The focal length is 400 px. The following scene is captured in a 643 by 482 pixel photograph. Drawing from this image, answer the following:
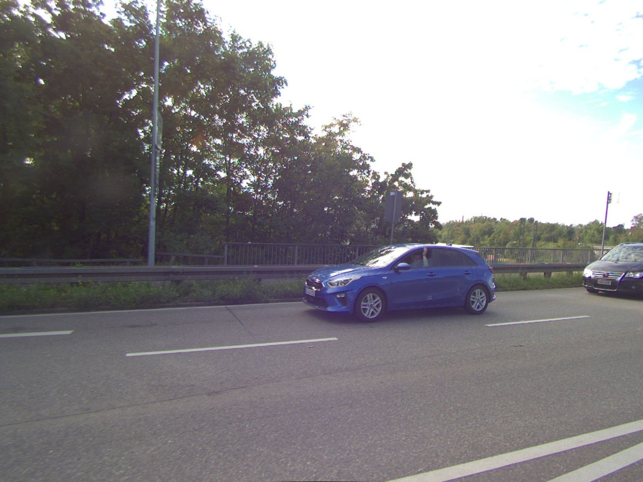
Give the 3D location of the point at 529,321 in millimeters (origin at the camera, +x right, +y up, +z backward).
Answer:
(3971, -1472, -7521)

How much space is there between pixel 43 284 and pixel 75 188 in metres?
7.35

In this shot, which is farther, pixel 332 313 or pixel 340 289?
pixel 332 313

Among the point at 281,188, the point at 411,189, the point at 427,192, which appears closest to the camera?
the point at 281,188

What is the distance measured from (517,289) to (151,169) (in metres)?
11.5

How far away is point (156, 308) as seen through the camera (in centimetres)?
808

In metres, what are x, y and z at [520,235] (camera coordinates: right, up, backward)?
(17.15, 0.42, -33.97)

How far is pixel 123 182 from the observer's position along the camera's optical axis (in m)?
12.7

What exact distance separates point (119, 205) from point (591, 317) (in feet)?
42.5

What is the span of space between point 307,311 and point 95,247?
11.6m

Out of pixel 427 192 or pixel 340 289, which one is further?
pixel 427 192

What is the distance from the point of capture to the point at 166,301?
28.4ft

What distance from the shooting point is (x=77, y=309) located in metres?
7.99

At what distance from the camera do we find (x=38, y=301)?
786cm

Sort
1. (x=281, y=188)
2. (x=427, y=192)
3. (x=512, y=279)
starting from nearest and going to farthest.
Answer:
1. (x=512, y=279)
2. (x=281, y=188)
3. (x=427, y=192)

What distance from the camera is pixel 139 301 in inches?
331

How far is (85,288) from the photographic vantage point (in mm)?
8215

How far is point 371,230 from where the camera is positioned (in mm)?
19930

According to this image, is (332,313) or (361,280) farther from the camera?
(332,313)

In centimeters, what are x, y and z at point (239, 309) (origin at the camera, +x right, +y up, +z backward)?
(-169, -136, -822)

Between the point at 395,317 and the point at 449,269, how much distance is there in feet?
5.23

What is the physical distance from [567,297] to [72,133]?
15662 millimetres

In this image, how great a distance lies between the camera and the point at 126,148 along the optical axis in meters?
12.2
